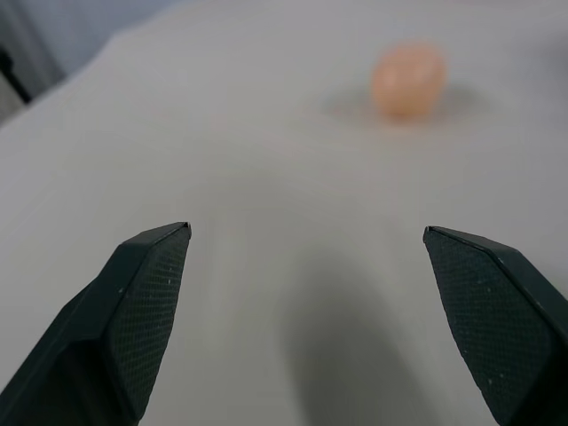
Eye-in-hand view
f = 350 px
Operator: Could you figure out which of pixel <356, 278> and pixel <553, 303> is farther away? Tell me briefly.
Robot: Pixel <356, 278> sits farther back.
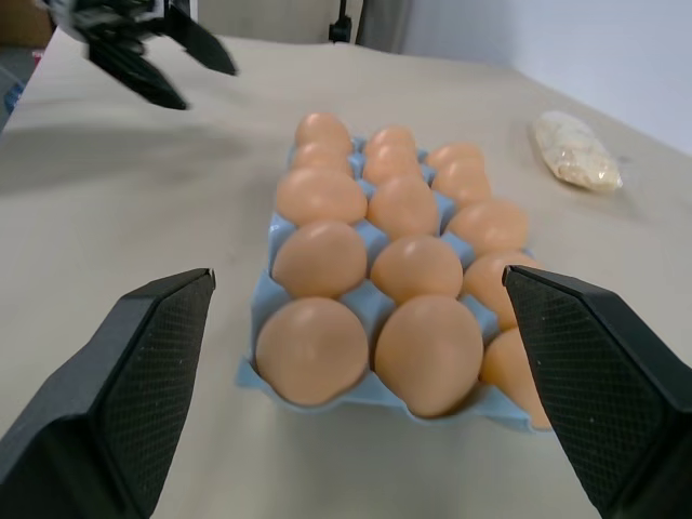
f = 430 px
Operator: Could you figure out which of pixel <374, 343> and pixel <122, 349> is farther away? Tell me briefly.
Robot: Pixel <374, 343> sits farther back.
